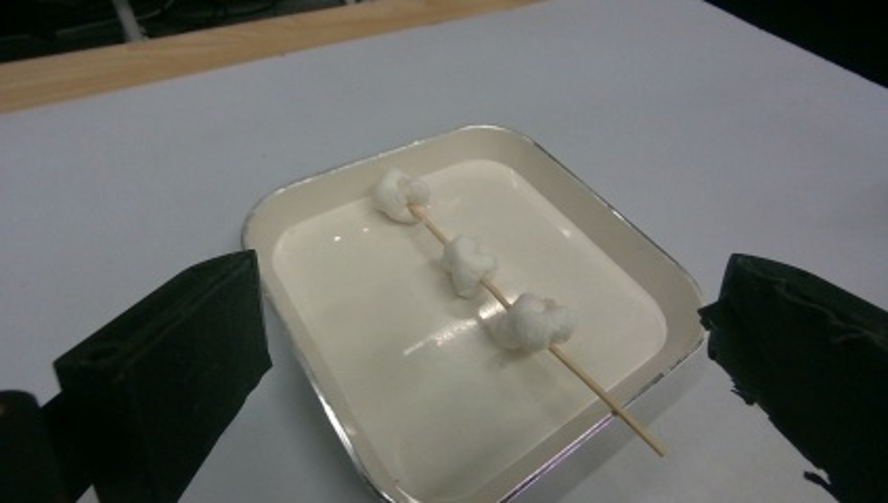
Prompt: Tell me how wide the white marshmallow at x=470, y=265 is.
Response: 2.0 centimetres

Prompt: Who is nearer to the camera, the thin wooden skewer at x=415, y=208 or the white tray?
Response: the white tray

Prompt: Give me the range from the camera to the white marshmallow at x=470, y=265.
Response: 18.8 centimetres

